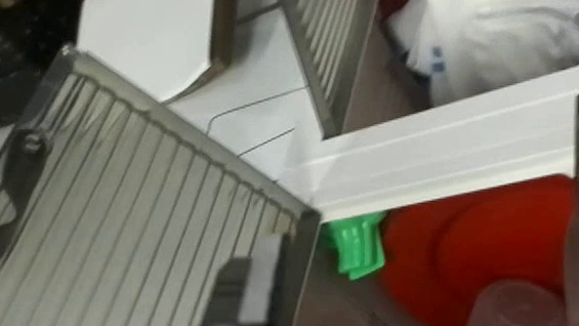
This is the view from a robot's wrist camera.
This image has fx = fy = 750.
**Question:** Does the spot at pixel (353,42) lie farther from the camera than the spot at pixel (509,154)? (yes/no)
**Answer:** Yes

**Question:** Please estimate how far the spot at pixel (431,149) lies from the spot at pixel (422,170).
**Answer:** 1.7 cm

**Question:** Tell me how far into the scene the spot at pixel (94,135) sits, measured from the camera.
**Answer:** 42.6 cm

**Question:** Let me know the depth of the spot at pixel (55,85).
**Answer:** 41.9 cm

